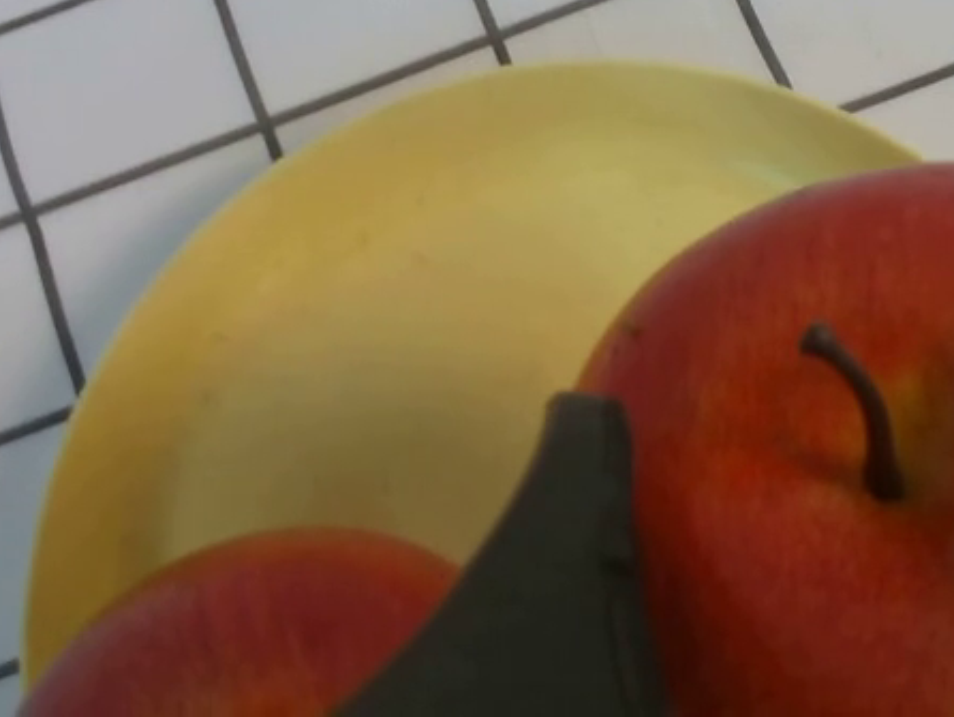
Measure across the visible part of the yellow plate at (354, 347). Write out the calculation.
True size: about 15.3 cm
Opposite edges: (24, 665), (696, 72)
Apparent size = sqrt((696 - 24)^2 + (665 - 72)^2) = 896 px
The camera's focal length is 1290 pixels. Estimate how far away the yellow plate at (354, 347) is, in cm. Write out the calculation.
Distance = focal length * true size / apparent size = 1290 * 15.3 / 896 = 22.0 cm
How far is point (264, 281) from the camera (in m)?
0.242
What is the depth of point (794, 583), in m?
0.094
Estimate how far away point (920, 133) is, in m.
0.253
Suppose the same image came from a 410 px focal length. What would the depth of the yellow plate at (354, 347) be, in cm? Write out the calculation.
Distance = focal length * true size / apparent size = 410 * 15.3 / 896 = 7.0 cm
